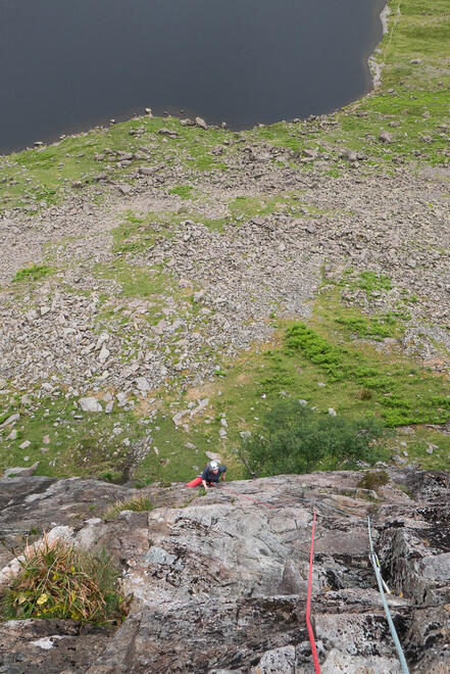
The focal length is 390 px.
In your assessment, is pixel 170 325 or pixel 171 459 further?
pixel 170 325

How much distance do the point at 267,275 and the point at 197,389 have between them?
12.3m

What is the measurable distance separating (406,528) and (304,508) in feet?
9.77

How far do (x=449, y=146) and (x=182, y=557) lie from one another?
58.7 m

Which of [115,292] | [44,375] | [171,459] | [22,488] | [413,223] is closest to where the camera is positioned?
[22,488]

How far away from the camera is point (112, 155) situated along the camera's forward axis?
158 feet

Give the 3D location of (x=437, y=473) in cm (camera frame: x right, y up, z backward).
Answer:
(703, -451, -1284)

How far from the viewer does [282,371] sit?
81.9 feet

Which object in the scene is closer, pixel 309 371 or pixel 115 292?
pixel 309 371

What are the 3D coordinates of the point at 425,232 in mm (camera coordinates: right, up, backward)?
(18144, 9488, -35156)

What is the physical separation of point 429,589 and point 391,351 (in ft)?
70.3

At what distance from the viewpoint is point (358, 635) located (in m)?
5.08

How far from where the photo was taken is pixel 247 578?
312 inches

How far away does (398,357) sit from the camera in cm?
2533

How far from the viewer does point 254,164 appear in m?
46.0

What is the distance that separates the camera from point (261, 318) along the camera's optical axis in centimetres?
2814

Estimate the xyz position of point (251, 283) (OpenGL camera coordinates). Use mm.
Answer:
(2081, 4201, -30391)

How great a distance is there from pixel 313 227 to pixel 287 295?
9472 mm

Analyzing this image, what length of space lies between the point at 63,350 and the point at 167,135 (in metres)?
39.6

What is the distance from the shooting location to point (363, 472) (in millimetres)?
14328

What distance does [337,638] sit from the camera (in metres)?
5.04

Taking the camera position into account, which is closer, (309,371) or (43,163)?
(309,371)

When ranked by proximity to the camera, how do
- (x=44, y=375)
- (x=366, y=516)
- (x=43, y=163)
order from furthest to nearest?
(x=43, y=163)
(x=44, y=375)
(x=366, y=516)
